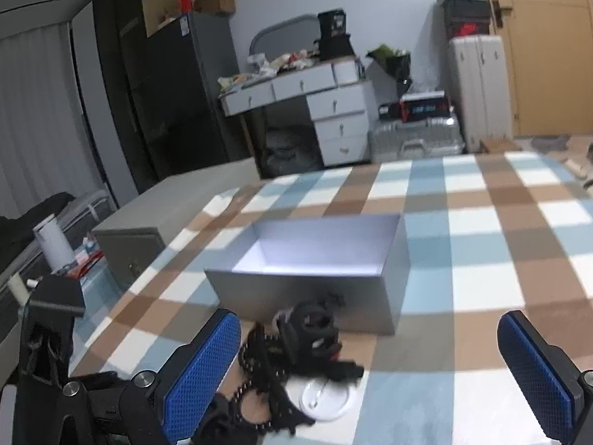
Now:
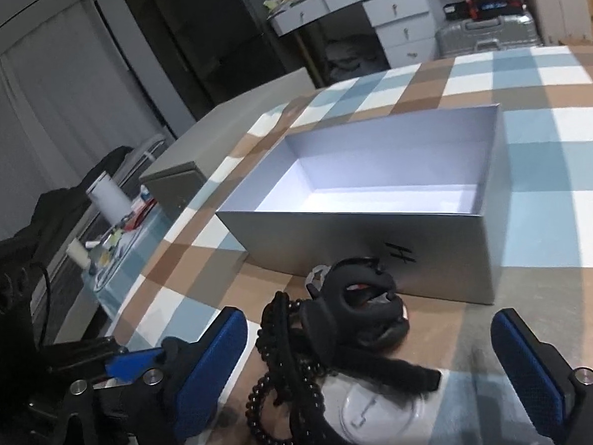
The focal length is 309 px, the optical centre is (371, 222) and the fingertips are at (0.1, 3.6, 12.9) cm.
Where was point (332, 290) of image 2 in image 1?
[295, 319]
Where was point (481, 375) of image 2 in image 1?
[390, 373]
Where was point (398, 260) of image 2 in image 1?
[335, 305]
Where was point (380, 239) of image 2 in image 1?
[325, 291]
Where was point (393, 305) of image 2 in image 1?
[333, 329]
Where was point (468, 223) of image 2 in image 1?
[376, 282]
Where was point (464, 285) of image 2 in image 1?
[376, 323]
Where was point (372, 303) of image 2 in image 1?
[321, 326]
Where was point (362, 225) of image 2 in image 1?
[314, 283]
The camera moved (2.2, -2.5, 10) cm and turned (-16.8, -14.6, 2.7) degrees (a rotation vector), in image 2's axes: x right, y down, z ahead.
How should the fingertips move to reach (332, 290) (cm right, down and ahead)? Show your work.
Match in image 1: (295, 319)
Lens distortion: too large to triangulate
Depth by eye ≈ 13.6 cm
Right of the camera = (x - centre x) * depth / focal length = (332 - 371) * 13.6 / 309 = -1.7 cm
Down from the camera = (y - centre y) * depth / focal length = (290 - 222) * 13.6 / 309 = 3.0 cm
Offset = (right, down, depth) - fingertips = (-1.7, 3.0, 13.6) - (0.1, 3.6, 12.9) = (-1.8, -0.6, 0.7) cm
Is that point where the fingertips would close? maybe
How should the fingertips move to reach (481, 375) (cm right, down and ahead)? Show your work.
Match in image 1: (390, 373)
Lens distortion: noticeable, but triangulation still works here
Without the rotation = (390, 373) rotated by (16.8, 14.6, -2.7) degrees = (472, 274)
Shift in y = 274 - 375 = -101 px
Pixels from centre = 274 - 222 = 52 px
Depth = (focal length * move down - pixels from centre * move ahead) / shift = (309 * (-2.5) - 52 * 10) / (-101) = (-772.5 - 520) / (-101) = -1292.5 / (-101) = 12.8 cm
Right of the camera ≈ 5.3 cm
Down from the camera ≈ 7.3 cm
Offset = (right, down, depth) - fingertips = (5.3, 7.3, 12.8) - (0.1, 3.6, 12.9) = (5.2, 3.7, -0.1) cm
Is that point where the fingertips would close? no
